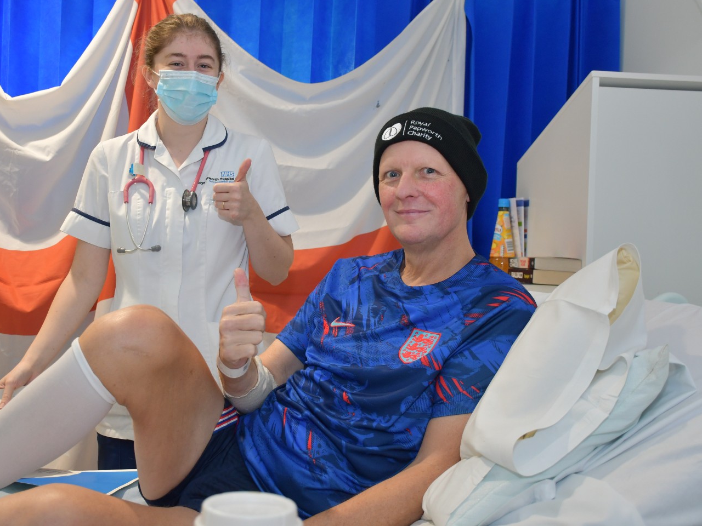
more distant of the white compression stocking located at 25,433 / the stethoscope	The stethoscope
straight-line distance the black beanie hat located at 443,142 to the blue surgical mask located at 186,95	2 feet
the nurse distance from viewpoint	7 feet
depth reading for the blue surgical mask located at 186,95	7 feet
